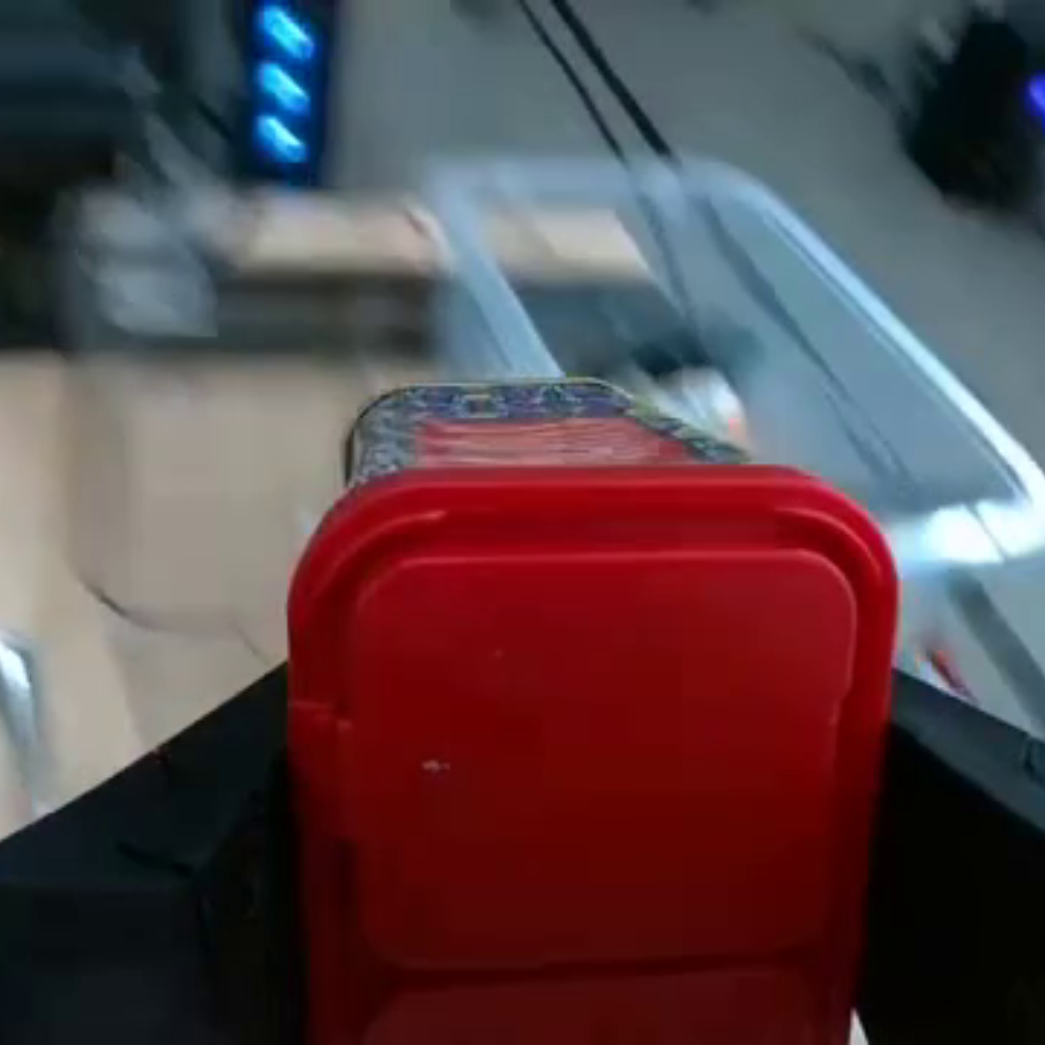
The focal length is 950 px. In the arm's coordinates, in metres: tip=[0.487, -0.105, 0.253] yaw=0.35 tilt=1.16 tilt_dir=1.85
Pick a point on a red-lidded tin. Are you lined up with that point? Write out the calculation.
Red-lidded tin: pixel (596, 599)
Going straight down, the gripper lands at: (582, 675)
Gap right in the image ≈ -0.008 m
Gap up in the image ≈ -0.020 m, ignoring height (the point only appears above the landing spot because of the viewpoint)
Image right, in the arm's axes = (cos(yaw), sin(yaw)) = (cos(0.35), sin(0.35)) = (0.939, 0.343)
Image up, in the arm's axes = (-sin(yaw), cos(yaw)) = (-0.343, 0.939)
Move = gap right * image right + gap up * image up = -0.008 * (0.939, 0.343) + (-0.020) * (-0.343, 0.939) = (-0.001, -0.022) m
Goal = tip + move = (0.487, -0.105) + (-0.001, -0.022) = (0.486, -0.127) m
Length of the move = sqrt((-0.001)^2 + (-0.022)^2) = 0.022 m
Lined up (within 0.02 m)? 0.022 >= 0.02, so no
